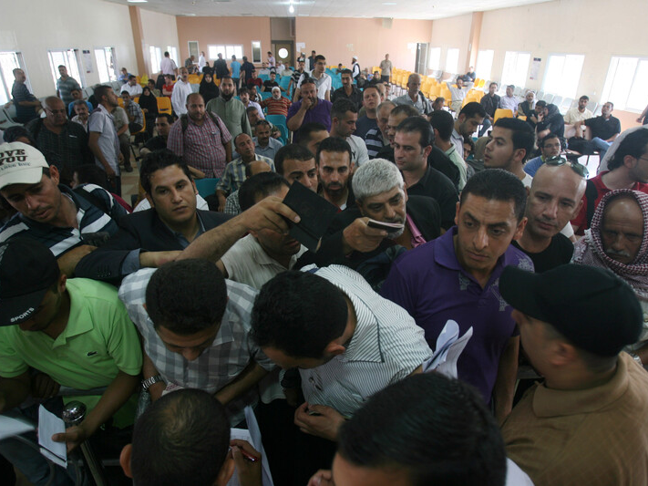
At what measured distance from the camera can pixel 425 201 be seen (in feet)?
6.88

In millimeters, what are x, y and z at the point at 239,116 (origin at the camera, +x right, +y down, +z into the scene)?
(-1109, -1655, 4920)

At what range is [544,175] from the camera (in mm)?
2016

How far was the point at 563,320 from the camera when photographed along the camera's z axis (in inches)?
40.2

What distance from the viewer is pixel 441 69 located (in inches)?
899

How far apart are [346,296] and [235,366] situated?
22.2 inches

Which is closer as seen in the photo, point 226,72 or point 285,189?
point 285,189

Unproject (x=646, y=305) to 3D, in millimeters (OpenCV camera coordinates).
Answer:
(1431, 279, 1674)

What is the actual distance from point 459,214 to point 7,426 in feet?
6.07

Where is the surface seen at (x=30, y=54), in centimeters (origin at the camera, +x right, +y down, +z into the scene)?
(-732, -470, 939)

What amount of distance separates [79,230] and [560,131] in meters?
9.06

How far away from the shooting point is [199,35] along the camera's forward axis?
77.1ft

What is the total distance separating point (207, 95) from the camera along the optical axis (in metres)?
7.40

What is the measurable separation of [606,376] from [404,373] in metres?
0.53

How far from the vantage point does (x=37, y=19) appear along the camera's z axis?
381 inches

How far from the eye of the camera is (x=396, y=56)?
2473 cm

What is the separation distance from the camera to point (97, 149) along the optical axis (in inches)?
165

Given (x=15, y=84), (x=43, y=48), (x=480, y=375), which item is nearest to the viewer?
(x=480, y=375)

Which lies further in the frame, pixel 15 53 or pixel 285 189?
pixel 15 53

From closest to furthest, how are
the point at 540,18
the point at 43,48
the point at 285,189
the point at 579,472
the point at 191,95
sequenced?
the point at 579,472
the point at 285,189
the point at 191,95
the point at 43,48
the point at 540,18

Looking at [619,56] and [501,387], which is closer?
[501,387]

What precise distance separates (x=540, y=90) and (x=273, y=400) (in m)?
15.7

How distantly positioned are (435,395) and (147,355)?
119 cm
